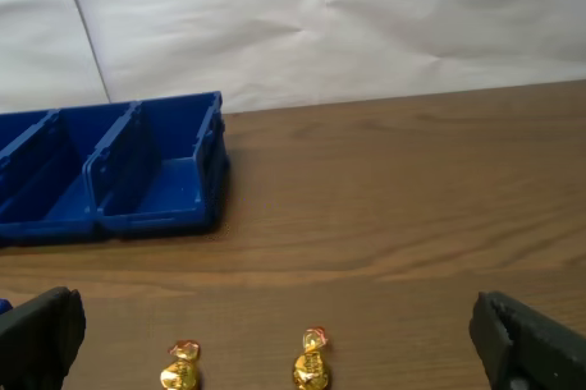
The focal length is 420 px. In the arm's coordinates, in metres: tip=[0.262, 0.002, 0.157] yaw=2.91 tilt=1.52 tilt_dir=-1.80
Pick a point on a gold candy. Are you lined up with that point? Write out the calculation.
Gold candy: pixel (311, 371)
Spot straight below the gripper: below the picture
Error right in the picture ≈ -0.003 m
Error up in the picture ≈ 0.082 m
Picture right, in the arm's axes = (cos(yaw), sin(yaw)) = (cos(2.91), sin(2.91)) = (-0.973, 0.230)
Picture up, in the arm's axes = (-sin(yaw), cos(yaw)) = (-0.230, -0.973)
Move = error right × picture right + error up × picture up = -0.003 × (-0.973, 0.230) + 0.082 × (-0.230, -0.973) = (-0.016, -0.080) m
New position = tip + move = (0.262, 0.002) + (-0.016, -0.080) = (0.246, -0.078) m
Distance to move = √((-0.016)² + (-0.080)²) = 0.082 m
Lined up (within 0.02 m)? 0.082 ≥ 0.02, so no
